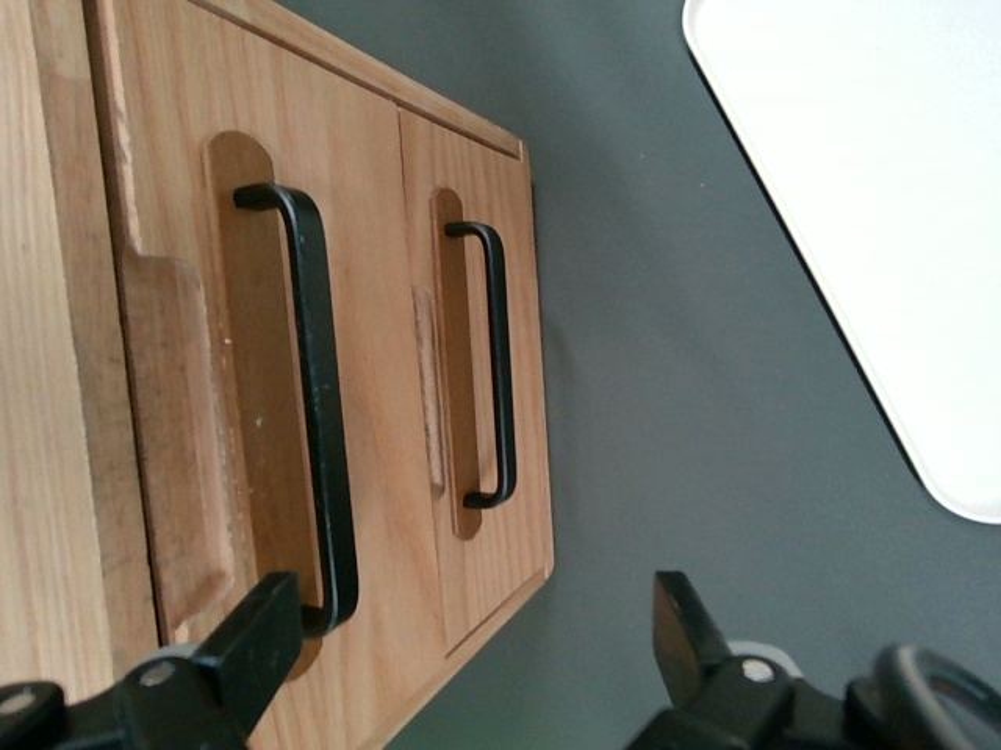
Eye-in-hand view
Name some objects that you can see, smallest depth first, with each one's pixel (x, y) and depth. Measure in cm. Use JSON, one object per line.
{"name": "wooden cabinet", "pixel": [175, 338], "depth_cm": 20.8}
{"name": "white tray", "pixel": [871, 128], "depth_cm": 36.0}

